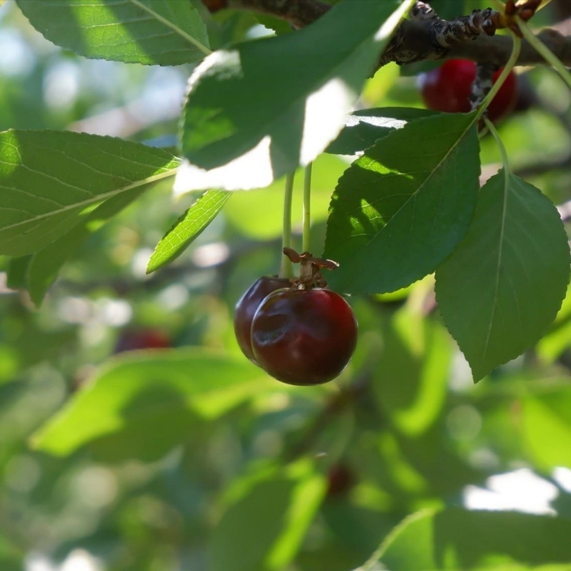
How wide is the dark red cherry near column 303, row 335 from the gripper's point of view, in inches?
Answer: Around 0.7 inches.
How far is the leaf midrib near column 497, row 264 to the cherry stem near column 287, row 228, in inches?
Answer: Around 1.4 inches.
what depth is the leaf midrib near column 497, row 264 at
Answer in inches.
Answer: Around 7.5 inches.
